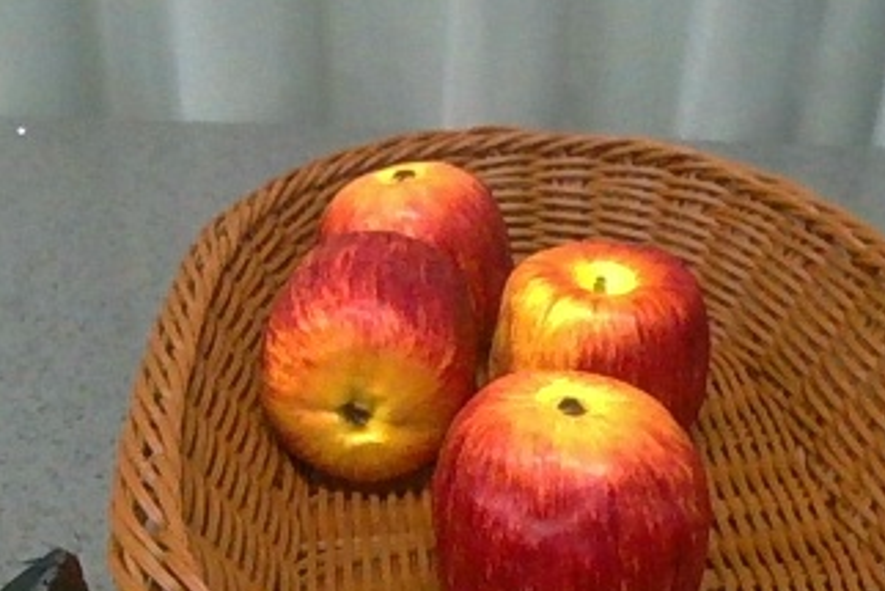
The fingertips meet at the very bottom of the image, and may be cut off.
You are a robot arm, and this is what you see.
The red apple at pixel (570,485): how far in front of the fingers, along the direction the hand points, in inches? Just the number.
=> 4.7
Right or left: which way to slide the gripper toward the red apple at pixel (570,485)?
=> right
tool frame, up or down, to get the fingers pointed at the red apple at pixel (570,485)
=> down
